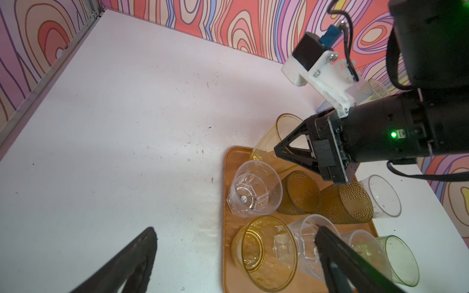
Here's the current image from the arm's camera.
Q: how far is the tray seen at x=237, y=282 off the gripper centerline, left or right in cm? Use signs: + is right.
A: +0.3
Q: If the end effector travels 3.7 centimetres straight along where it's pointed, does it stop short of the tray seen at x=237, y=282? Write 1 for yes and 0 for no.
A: 1
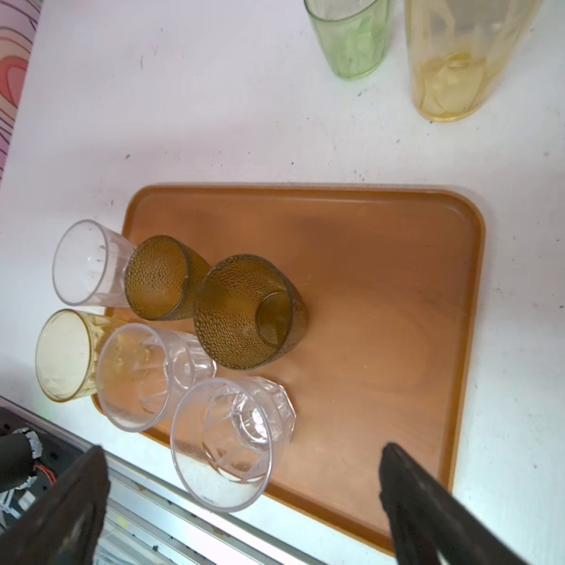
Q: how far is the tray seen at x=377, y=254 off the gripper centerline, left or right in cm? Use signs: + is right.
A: +12.6
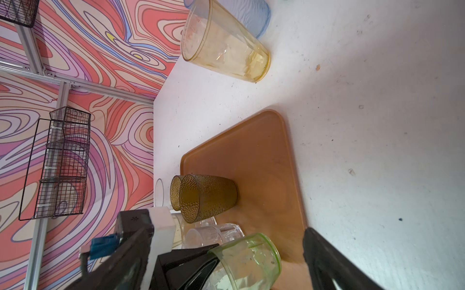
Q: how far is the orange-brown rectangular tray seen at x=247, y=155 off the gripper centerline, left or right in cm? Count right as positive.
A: +5.0
